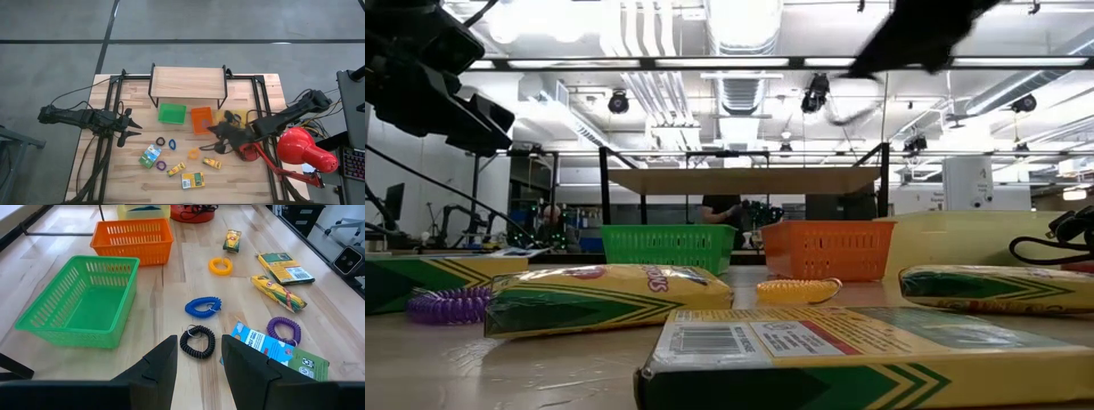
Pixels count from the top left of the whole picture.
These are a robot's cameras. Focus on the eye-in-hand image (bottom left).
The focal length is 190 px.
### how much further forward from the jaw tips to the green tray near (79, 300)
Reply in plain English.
19.5 cm or so.

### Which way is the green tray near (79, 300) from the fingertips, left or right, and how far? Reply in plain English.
18.4 cm left, roughly.

